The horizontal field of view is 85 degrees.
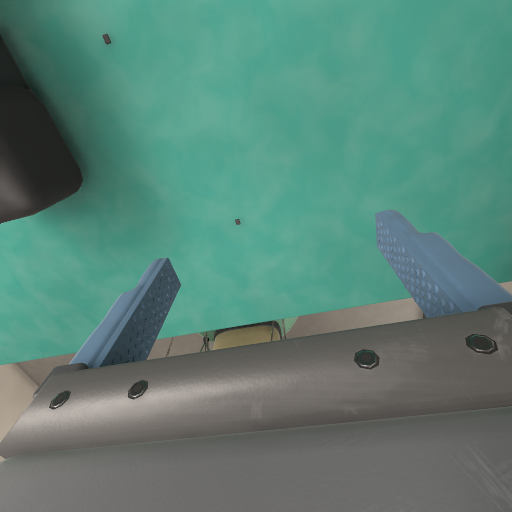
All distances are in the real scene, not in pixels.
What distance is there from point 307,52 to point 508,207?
313 millimetres

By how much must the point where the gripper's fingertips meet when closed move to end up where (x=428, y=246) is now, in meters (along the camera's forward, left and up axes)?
(-0.050, -0.056, 0.001)

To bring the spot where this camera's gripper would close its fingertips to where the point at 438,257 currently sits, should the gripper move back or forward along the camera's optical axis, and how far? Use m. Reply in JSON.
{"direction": "back", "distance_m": 0.056}

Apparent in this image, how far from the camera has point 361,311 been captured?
4.628 feet

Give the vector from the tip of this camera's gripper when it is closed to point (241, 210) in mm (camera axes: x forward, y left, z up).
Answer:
(220, 27, 58)

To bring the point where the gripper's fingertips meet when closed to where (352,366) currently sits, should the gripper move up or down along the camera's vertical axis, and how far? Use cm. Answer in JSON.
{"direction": "down", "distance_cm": 2.4}

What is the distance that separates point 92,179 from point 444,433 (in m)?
0.417

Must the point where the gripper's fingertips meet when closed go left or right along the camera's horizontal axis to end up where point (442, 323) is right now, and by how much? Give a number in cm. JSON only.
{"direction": "right", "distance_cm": 3.1}

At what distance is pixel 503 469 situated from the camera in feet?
0.119

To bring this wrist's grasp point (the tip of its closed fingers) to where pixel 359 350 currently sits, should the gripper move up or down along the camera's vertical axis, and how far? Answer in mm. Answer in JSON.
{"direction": "down", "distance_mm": 22}

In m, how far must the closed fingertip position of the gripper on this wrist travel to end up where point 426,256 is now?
0.075

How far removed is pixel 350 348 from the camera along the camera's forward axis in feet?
0.193

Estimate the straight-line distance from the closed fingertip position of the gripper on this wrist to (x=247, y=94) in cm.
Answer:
23.2

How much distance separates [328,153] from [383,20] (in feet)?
0.419

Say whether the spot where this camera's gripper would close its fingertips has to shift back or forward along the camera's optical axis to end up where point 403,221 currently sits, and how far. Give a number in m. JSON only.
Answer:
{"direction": "back", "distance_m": 0.029}

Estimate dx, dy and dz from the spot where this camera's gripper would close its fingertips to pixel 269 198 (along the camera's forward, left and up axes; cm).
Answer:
(21.1, -1.0, 7.2)

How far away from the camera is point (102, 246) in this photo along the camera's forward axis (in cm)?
41.0

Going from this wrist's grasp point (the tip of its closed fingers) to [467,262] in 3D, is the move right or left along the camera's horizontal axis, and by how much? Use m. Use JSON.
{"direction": "right", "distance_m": 0.061}

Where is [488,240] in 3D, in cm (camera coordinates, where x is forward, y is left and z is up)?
(38.0, -31.5, 2.1)

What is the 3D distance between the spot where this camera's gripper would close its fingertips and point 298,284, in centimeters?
28.6
